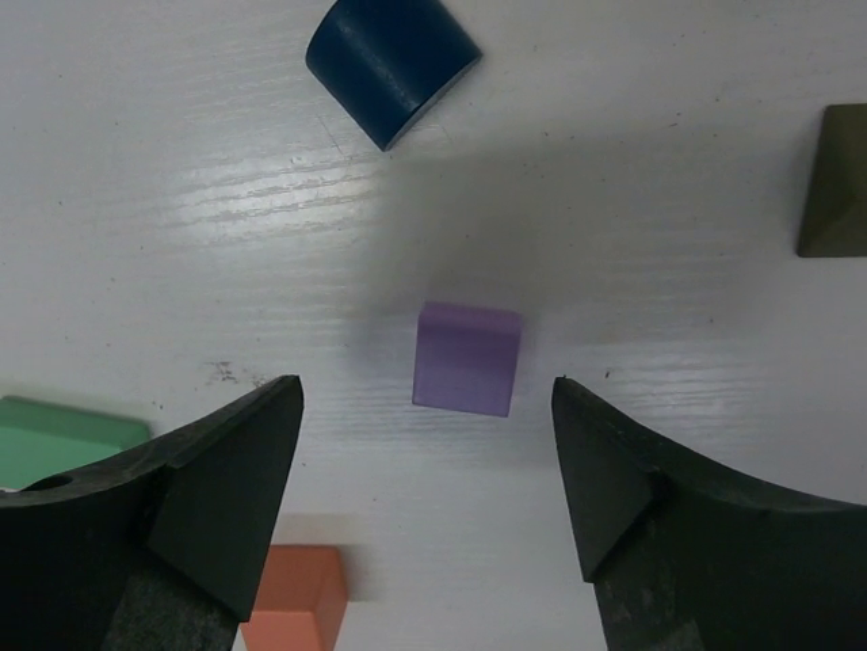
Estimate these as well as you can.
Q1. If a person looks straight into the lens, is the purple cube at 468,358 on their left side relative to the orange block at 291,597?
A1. yes

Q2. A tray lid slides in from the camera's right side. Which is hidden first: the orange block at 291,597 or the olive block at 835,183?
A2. the olive block

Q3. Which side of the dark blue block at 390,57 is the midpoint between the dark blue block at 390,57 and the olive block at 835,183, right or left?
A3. right

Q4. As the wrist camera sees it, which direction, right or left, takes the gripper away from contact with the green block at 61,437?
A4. right

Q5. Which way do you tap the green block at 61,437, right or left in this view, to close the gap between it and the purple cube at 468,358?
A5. right

